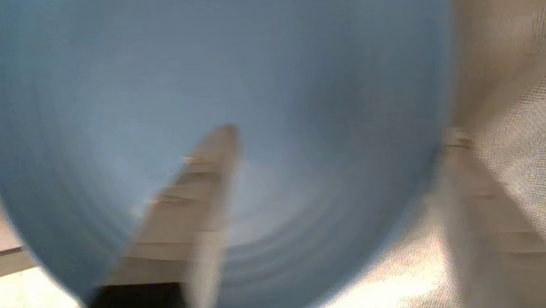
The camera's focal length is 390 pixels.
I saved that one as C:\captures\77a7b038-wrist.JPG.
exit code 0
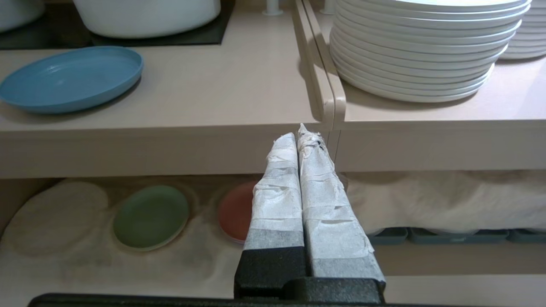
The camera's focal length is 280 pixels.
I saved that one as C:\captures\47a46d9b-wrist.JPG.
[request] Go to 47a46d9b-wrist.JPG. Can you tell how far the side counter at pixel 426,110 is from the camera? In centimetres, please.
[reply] 35.6
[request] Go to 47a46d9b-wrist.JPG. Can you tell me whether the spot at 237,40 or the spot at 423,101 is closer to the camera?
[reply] spot at 423,101
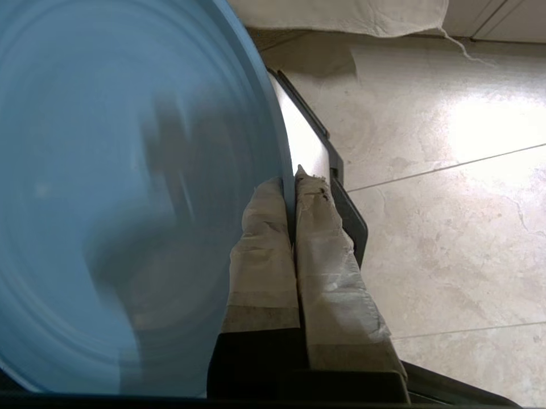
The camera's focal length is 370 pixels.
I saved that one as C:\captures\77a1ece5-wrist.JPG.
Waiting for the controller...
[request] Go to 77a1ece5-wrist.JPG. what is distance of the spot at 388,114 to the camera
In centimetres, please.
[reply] 72.3
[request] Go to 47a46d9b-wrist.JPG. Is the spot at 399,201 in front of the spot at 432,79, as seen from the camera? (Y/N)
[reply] N
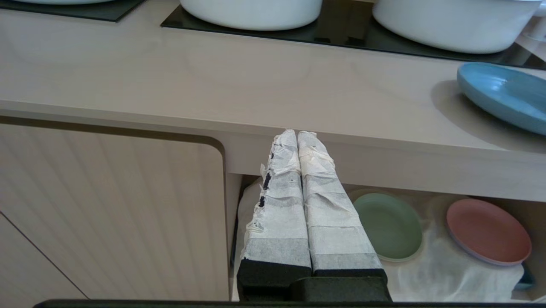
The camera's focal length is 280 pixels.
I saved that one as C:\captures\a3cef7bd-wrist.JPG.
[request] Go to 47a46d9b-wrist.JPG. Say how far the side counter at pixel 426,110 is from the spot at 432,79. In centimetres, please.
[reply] 4.1
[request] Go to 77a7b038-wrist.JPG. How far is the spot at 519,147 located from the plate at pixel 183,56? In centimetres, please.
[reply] 11.7
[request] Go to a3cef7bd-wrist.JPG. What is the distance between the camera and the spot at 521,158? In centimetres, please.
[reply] 37.6
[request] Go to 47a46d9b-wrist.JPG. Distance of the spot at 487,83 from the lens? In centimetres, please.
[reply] 40.1
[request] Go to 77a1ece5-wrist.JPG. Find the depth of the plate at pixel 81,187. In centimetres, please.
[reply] 18.3
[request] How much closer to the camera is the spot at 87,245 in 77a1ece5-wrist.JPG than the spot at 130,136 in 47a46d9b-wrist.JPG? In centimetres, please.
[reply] 16.6
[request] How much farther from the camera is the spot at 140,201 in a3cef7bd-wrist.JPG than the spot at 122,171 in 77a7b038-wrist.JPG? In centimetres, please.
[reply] 28.9
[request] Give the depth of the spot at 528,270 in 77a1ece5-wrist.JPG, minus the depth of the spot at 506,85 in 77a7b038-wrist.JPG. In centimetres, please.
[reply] 60.5
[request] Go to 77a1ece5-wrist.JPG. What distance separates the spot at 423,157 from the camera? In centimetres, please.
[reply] 72.0
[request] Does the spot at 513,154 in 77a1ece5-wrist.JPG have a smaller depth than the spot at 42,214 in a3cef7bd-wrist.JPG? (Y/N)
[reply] N
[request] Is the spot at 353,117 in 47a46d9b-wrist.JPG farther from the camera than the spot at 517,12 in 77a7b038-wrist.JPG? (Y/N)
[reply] Y
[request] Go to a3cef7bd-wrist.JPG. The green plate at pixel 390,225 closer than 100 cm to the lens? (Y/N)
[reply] Y
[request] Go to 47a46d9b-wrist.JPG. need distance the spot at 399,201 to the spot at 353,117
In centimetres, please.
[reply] 36.3
